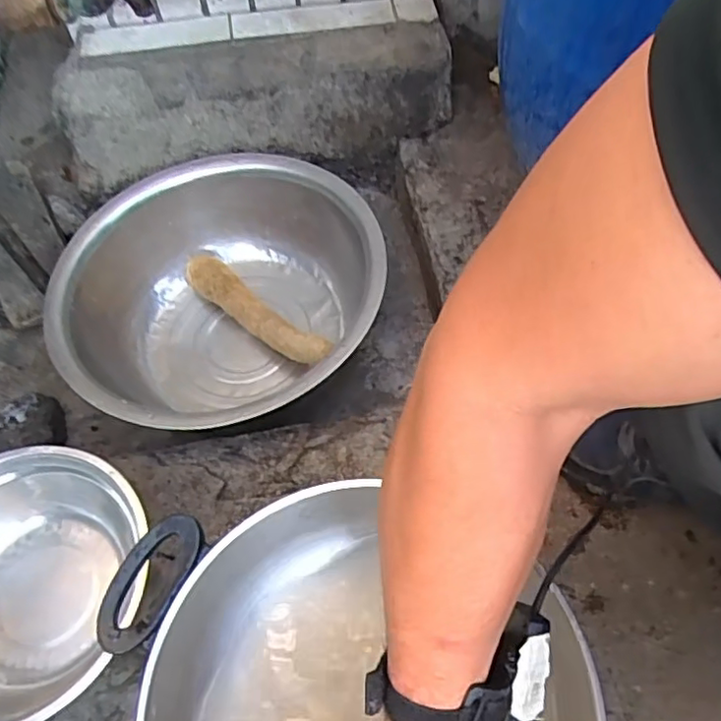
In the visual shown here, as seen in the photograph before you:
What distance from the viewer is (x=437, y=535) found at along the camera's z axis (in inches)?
10.87

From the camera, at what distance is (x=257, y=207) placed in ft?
3.01

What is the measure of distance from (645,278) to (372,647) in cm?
38.3

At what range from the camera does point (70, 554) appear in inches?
25.26

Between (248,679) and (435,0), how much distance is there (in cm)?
91.4

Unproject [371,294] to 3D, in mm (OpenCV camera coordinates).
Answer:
(13, -78, 733)

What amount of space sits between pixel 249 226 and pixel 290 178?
0.11m

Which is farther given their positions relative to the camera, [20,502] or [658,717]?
[20,502]

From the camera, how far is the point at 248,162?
0.88 m

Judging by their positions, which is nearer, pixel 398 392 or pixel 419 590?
pixel 419 590

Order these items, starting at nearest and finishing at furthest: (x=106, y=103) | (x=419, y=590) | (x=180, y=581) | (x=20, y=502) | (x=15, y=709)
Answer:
(x=419, y=590) → (x=180, y=581) → (x=15, y=709) → (x=20, y=502) → (x=106, y=103)

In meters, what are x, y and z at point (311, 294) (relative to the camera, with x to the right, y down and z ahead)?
(-0.073, -0.099, 0.926)

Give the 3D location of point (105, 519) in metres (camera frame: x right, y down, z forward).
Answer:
(-0.266, 0.166, 0.646)

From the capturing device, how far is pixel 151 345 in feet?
2.96

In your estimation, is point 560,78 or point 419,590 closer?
point 419,590

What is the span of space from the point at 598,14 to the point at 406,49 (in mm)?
386

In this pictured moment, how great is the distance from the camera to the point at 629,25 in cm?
53.5

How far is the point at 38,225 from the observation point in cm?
93.1

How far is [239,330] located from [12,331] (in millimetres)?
361

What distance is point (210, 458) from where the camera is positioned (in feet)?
2.31

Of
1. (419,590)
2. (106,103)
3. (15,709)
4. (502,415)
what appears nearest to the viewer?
(502,415)

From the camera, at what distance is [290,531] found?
1.642 ft

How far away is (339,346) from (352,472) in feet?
0.46
